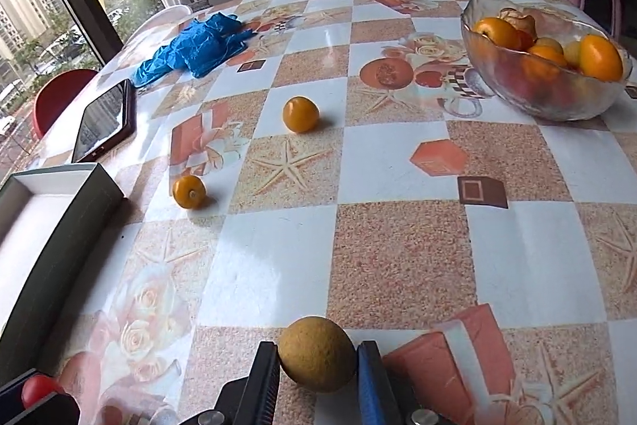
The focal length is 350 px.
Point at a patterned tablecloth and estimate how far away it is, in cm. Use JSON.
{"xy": [404, 241], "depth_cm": 15.6}
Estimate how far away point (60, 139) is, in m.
0.34
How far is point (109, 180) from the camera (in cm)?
21.4
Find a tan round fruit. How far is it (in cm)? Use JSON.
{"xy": [317, 353], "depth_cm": 11.0}
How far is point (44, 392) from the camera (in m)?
0.11
